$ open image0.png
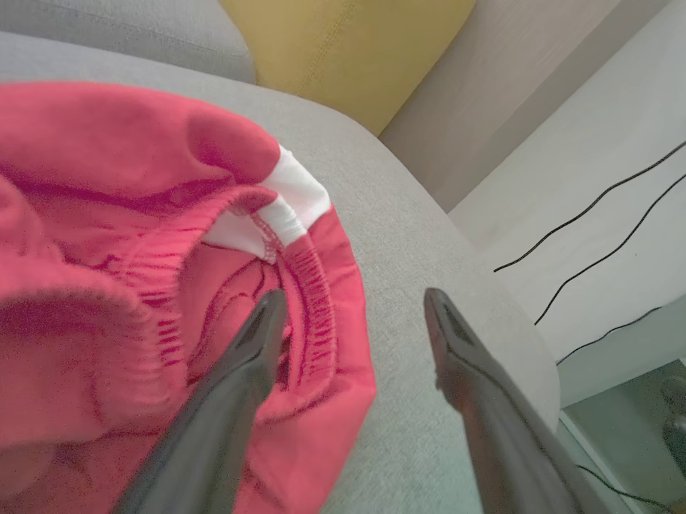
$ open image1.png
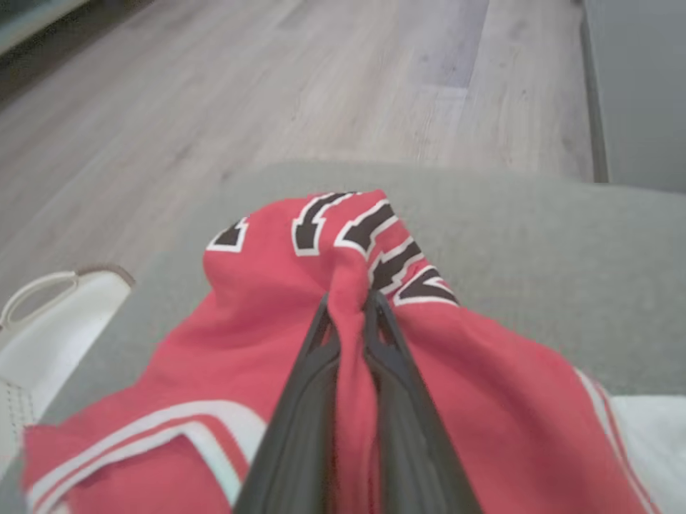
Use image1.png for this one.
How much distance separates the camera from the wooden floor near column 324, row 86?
114.9 cm

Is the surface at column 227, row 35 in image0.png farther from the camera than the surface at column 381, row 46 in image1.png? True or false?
false

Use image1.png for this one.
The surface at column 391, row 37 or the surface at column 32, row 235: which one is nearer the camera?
the surface at column 32, row 235

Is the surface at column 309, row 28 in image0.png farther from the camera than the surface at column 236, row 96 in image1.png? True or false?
false

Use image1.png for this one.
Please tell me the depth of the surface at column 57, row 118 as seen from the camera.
128.8 cm

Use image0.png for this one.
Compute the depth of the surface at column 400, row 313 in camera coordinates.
27.4 cm

